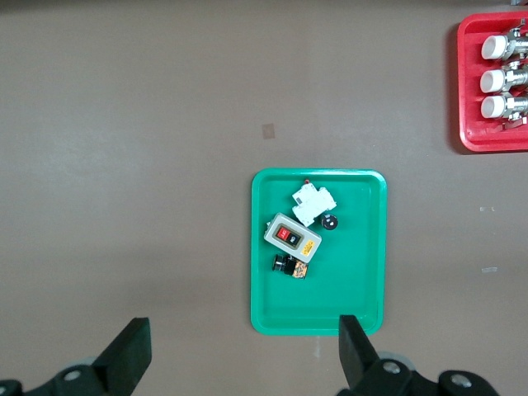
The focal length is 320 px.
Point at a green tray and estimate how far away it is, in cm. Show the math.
Location: (343, 284)
Endpoints: (316, 335), (319, 169)
Apparent size = sqrt((319 - 316)^2 + (335 - 169)^2) = 166 px
Physical size: about 33.0 cm
Distance from the camera = focal length * physical size / apparent size = 320 * 33.0 / 166 = 63.6 cm
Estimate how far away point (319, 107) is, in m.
0.641
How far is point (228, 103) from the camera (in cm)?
64.0
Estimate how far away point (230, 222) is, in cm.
65.1
